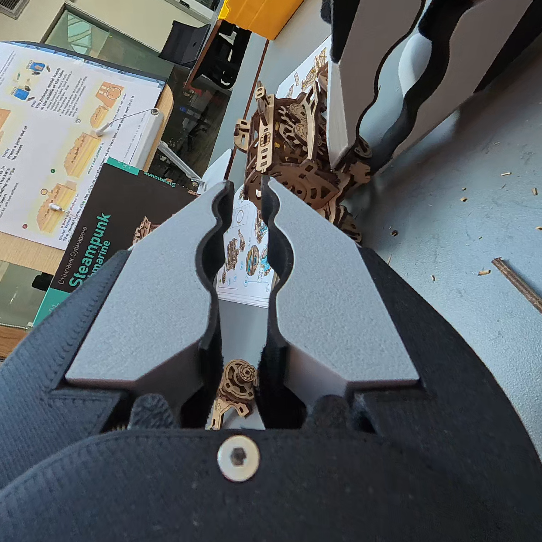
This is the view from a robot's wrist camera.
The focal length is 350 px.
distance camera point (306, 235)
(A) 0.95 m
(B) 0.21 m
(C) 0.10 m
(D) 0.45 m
C
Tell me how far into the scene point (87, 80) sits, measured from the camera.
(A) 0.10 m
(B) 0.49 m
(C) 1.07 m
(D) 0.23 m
B
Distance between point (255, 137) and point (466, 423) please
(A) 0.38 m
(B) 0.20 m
B
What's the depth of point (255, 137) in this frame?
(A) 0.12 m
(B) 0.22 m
B
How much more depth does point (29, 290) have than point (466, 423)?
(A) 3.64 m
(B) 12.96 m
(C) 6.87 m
A
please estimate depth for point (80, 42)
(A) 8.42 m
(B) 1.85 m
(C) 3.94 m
C
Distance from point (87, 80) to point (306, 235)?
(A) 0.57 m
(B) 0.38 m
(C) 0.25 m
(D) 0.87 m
A
